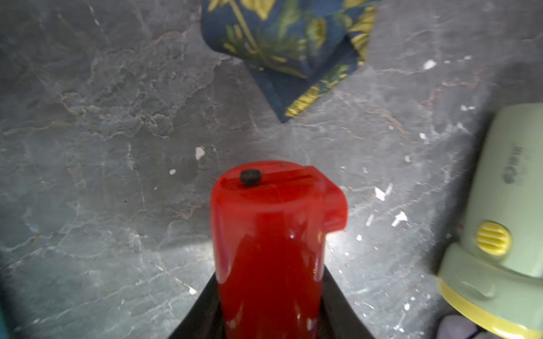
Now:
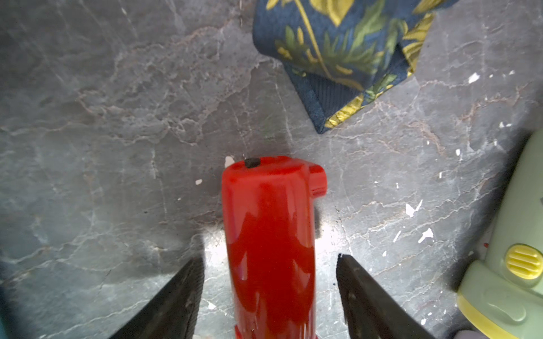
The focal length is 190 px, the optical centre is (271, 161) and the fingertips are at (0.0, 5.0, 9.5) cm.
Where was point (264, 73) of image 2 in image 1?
[226, 70]
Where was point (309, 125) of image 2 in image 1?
[272, 115]
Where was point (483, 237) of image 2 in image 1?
[459, 220]
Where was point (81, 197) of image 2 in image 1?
[67, 189]
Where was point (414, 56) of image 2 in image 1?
[363, 46]
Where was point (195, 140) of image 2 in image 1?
[167, 133]
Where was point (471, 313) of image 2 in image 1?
[449, 295]
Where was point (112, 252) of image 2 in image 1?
[96, 240]
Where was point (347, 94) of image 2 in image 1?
[303, 84]
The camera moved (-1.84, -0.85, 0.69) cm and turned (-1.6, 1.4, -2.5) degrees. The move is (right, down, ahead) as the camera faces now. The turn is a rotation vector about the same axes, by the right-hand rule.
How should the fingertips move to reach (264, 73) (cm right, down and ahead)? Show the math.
Same point in image 1: (226, 70)
Lens distortion: small
Corrected for the turn = (226, 70) rotated by (1.6, -1.4, 2.5) degrees = (225, 61)
Disparity in x = 225 - 264 = -39 px
Pixels from centre = 225 - 271 = -46 px
Depth = (focal length * move right - pixels from centre * move ahead) / disparity = (190 * (-1.84) - (-46) * 0.69) / (-39) = (-349.6 - (-31.74)) / (-39) = -317.86 / (-39) = 8.2 cm
Right of the camera ≈ -0.3 cm
Down from the camera ≈ -3.5 cm
Offset = (right, down, depth) - fingertips = (-0.3, -3.5, 8.2) - (0.0, 5.0, 9.5) = (-0.3, -8.5, -1.3) cm
Is that point where the fingertips would close? no
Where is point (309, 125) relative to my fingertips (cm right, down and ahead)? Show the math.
Same point in image 1: (272, 115)
Lens distortion: small
Corrected for the turn = (272, 115) rotated by (1.6, -1.4, 2.5) degrees = (269, 109)
Disparity in x = 269 - 309 = -40 px
Pixels from centre = 269 - 271 = -2 px
Depth = (focal length * move right - pixels from centre * move ahead) / disparity = (190 * (-1.84) - (-2) * 0.69) / (-40) = (-349.6 - (-1.38)) / (-40) = -348.22 / (-40) = 8.7 cm
Right of the camera = (x - centre x) * depth / focal length = (309 - 271) * 8.7 / 190 = 1.7 cm
Down from the camera = (y - centre y) * depth / focal length = (125 - 161) * 8.7 / 190 = -1.6 cm
Offset = (right, down, depth) - fingertips = (1.7, -1.6, 8.7) - (0.0, 5.0, 9.5) = (1.7, -6.6, -0.8) cm
Is that point where the fingertips would close? no
